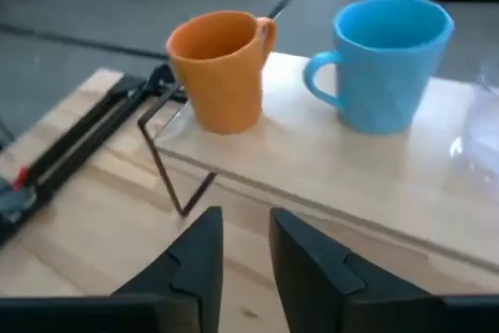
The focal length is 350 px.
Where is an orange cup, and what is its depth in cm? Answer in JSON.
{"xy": [221, 72], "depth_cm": 30.6}
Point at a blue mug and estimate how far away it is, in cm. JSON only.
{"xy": [384, 60], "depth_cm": 26.7}
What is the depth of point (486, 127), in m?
0.26
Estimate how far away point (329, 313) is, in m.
0.07
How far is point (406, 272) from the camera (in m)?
0.39
